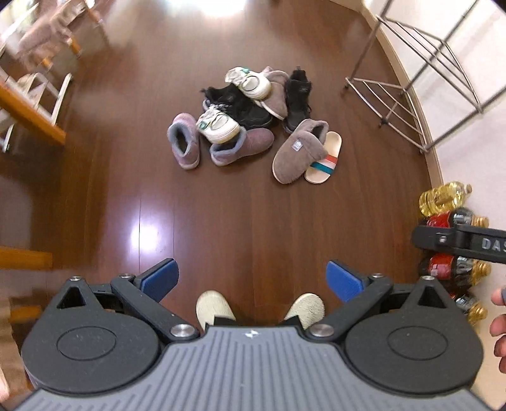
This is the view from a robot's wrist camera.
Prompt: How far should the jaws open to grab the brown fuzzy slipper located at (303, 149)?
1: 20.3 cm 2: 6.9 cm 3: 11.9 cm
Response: 3

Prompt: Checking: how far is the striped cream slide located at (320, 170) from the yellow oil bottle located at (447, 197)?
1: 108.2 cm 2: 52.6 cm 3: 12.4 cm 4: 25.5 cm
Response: 2

